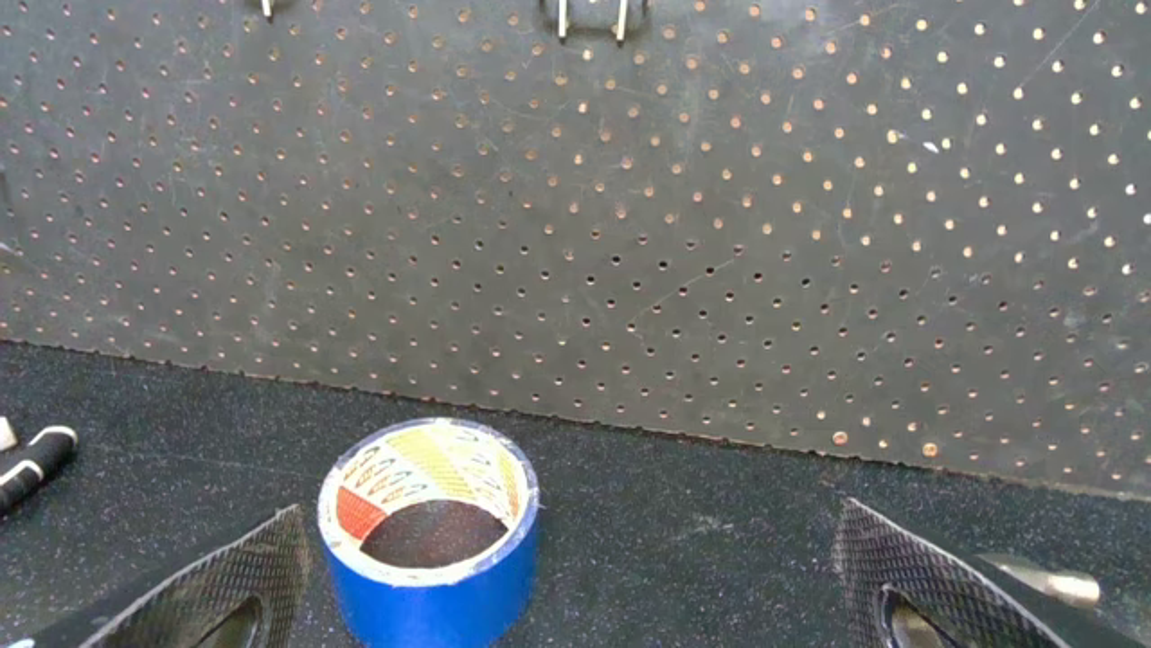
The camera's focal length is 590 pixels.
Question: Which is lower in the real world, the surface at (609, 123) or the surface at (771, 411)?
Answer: the surface at (771, 411)

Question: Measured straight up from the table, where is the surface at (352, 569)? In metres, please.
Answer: about 0.040 metres

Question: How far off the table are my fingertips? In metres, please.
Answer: about 0.157 metres

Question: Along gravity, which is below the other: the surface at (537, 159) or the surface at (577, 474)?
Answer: the surface at (577, 474)

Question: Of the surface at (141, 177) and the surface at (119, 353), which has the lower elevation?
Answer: the surface at (119, 353)

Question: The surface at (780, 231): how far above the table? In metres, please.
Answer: about 0.130 metres

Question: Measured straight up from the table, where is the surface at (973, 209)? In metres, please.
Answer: about 0.151 metres

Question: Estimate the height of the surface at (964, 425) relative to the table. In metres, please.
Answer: about 0.034 metres

